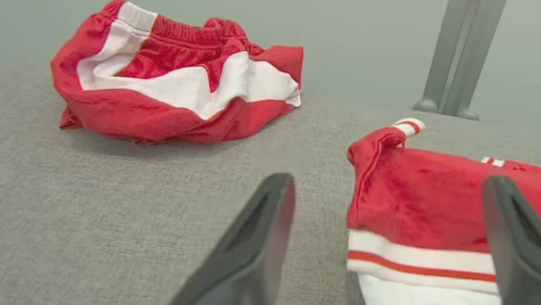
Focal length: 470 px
- the point at column 225, row 203 depth estimate (mm): 285
- deeper object, the point at column 101, row 109 vs the point at column 354, row 115: point at column 354, row 115
- closer to camera (the point at column 387, row 166 vs the point at column 39, row 101): point at column 387, row 166
- estimated depth of the point at column 341, row 226 (mm): 272
- the point at column 240, row 273 z-depth (mm): 80
